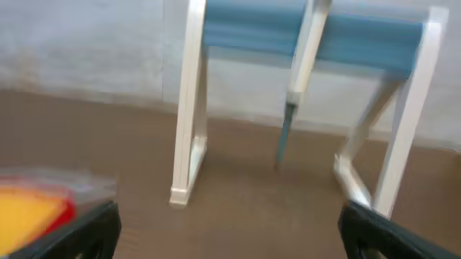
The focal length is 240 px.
1. Before grasping the stand at (191, 108), should you move the gripper right? Yes or no?
No
2. Say the depth of the stand at (191, 108).
30.6cm
